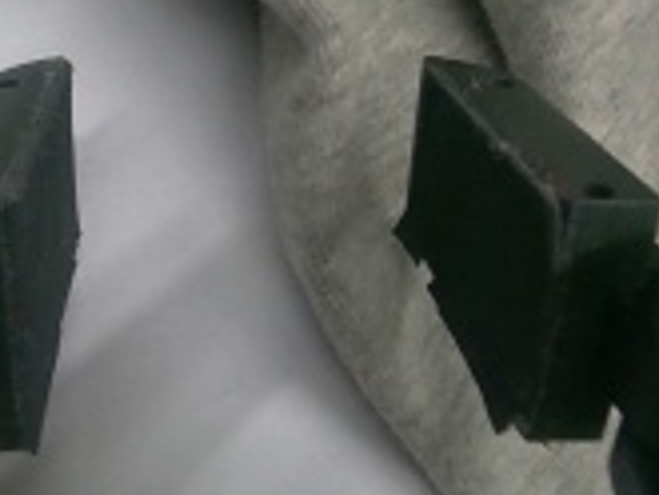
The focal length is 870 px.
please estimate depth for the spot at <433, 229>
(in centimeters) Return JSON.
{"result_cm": 10.2}
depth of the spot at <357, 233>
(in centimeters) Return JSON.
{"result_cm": 11.3}
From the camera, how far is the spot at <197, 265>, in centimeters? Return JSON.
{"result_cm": 10.8}
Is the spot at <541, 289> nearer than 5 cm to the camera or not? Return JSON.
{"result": false}
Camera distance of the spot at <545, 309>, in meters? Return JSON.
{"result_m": 0.080}
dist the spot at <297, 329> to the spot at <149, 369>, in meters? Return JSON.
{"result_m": 0.020}
